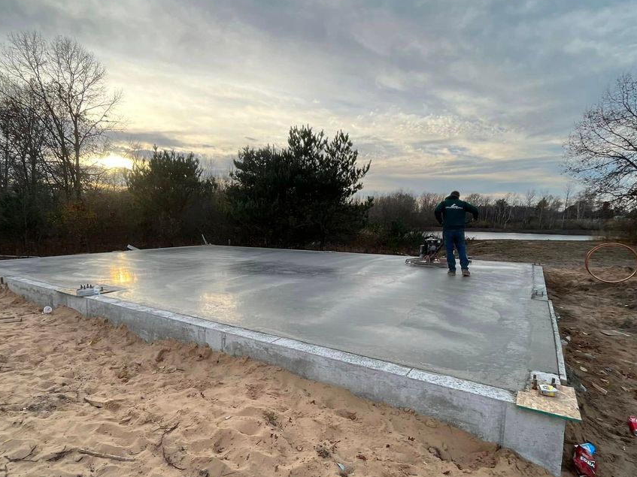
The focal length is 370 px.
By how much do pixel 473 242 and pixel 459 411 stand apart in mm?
20312

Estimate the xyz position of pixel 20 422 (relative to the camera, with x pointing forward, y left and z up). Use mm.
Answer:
(2279, 2130, -1319)

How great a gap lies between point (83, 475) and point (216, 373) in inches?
49.6

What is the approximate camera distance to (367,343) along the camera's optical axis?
305 cm

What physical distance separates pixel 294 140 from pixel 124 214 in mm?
7557

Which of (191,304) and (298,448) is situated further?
(191,304)

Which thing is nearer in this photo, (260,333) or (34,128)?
(260,333)

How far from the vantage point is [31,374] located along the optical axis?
2.99m

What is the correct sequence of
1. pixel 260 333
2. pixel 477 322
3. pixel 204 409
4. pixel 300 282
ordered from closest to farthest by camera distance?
pixel 204 409, pixel 260 333, pixel 477 322, pixel 300 282

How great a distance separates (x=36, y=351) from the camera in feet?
11.3

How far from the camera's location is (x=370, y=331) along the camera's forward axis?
337cm

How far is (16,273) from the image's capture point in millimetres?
6012

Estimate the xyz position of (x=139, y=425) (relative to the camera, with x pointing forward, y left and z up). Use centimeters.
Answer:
(232, 125, -131)

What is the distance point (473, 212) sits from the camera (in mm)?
6465

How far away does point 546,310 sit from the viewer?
14.4 feet

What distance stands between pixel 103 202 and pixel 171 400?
1412cm

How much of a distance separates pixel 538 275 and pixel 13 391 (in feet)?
25.6

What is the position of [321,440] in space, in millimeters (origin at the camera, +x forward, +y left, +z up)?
(2260, -6, -1288)

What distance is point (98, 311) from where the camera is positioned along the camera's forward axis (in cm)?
414

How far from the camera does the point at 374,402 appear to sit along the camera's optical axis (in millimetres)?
2587

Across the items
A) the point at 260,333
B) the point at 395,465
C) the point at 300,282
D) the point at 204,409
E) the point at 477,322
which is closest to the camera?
the point at 395,465

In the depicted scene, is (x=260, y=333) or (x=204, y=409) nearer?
(x=204, y=409)

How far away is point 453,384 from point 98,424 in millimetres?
2413
